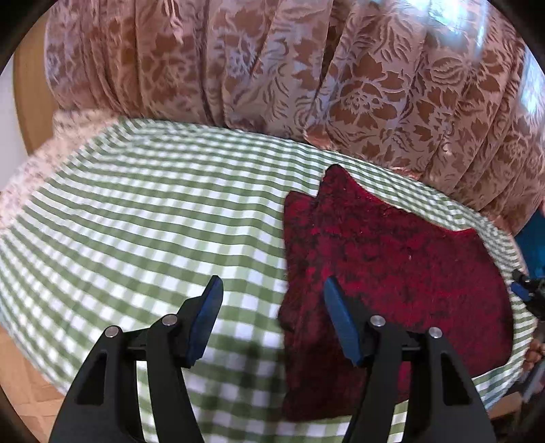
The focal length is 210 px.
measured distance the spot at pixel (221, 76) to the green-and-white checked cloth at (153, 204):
30.0 centimeters
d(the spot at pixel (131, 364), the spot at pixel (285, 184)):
30.6 centimeters
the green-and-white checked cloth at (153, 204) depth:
26.2 centimeters
